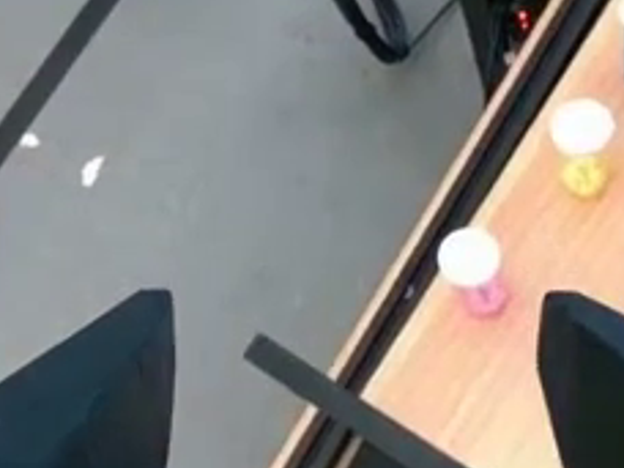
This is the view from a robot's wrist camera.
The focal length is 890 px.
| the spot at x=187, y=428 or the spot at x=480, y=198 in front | spot at x=480, y=198 |
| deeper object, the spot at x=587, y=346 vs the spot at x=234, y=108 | spot at x=234, y=108 |
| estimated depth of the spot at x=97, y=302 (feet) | 5 |
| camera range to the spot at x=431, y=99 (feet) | 5 |
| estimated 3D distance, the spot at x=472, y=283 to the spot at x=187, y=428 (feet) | 4 |
